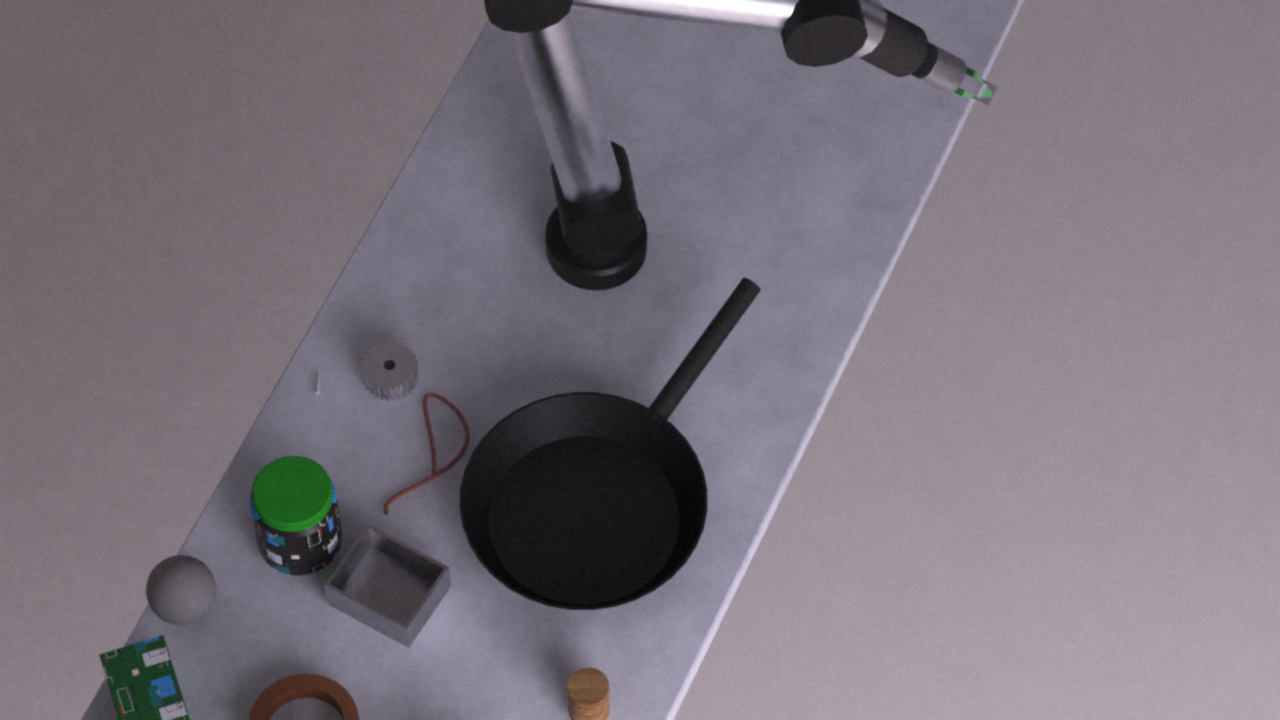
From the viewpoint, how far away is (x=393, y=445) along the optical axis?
11.471ft

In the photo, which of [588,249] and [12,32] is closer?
[588,249]

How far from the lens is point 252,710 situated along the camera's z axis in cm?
332.2

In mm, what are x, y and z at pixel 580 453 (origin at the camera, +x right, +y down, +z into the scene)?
(-59, 92, 3488)

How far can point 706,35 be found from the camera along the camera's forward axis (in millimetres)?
3754

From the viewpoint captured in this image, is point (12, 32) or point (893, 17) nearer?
point (893, 17)

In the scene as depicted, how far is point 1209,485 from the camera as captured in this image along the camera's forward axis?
13.686 ft

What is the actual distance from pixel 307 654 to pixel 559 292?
0.471 metres

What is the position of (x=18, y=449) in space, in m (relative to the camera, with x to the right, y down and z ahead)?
(-0.735, 0.106, 4.188)

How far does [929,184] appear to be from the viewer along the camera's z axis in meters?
3.661

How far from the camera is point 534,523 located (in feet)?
11.312

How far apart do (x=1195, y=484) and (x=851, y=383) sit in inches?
16.69

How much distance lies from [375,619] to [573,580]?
196 mm

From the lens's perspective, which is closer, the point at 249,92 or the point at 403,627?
the point at 403,627

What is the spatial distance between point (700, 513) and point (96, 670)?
946 millimetres

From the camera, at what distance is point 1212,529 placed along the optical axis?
4141mm

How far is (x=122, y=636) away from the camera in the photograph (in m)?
4.063
